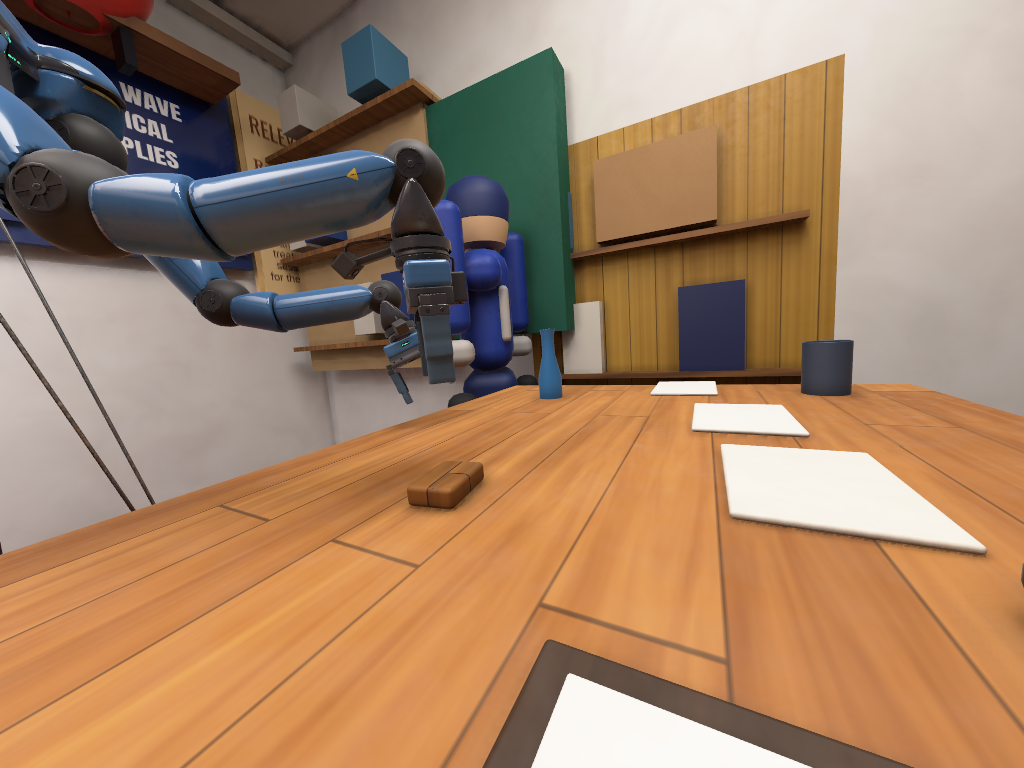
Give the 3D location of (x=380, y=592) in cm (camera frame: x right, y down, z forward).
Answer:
(-9.9, 15.7, 27.0)

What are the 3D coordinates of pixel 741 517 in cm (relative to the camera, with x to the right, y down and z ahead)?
(21.0, 12.2, 32.8)

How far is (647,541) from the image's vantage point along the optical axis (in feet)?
1.01

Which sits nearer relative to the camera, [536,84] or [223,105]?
[536,84]

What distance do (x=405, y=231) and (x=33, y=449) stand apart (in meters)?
2.46

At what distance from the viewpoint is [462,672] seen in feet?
0.66

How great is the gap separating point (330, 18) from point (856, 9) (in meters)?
2.83

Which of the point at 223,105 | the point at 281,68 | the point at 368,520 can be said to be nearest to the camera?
the point at 368,520

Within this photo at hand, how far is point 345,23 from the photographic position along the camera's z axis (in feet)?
7.55

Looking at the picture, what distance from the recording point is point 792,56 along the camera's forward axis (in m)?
1.35

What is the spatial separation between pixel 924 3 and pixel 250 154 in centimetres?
325.0

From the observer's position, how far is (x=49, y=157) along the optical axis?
32.0 centimetres

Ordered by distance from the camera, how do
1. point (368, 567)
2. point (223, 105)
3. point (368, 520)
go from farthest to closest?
point (223, 105) > point (368, 520) > point (368, 567)

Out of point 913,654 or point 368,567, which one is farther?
point 368,567

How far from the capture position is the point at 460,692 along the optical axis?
18.8cm

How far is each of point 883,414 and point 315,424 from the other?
10.235ft

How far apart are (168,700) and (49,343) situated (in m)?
2.50

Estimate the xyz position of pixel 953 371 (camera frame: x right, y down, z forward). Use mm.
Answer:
(1564, -44, 1273)

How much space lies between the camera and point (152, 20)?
200.3 cm

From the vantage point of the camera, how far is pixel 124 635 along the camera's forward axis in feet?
0.81

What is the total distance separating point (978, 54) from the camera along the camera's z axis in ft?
3.76

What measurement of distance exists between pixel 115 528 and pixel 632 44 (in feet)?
7.41

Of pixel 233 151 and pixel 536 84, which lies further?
pixel 233 151
